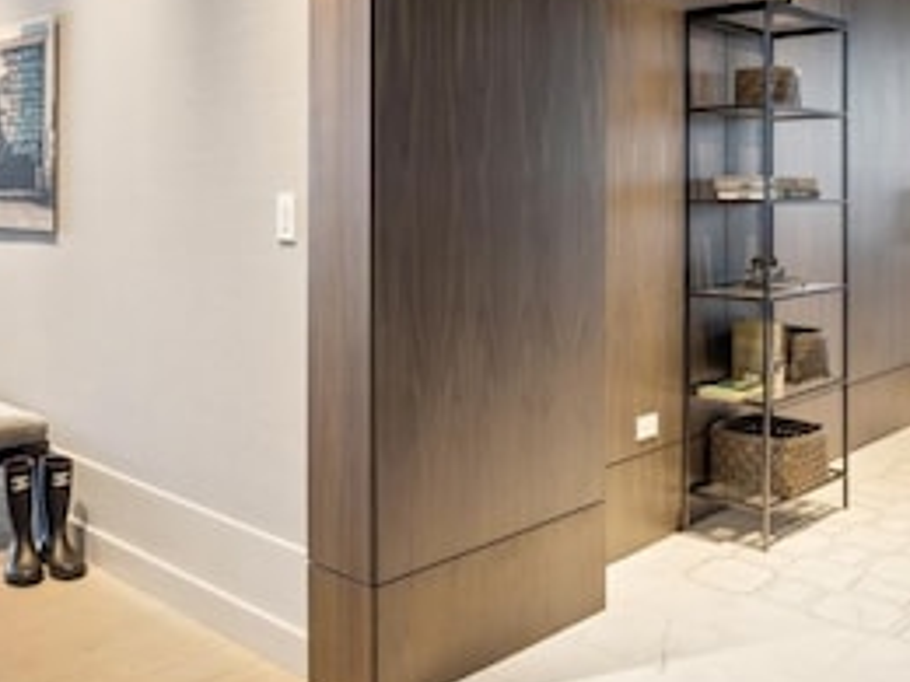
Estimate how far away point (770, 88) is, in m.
4.059
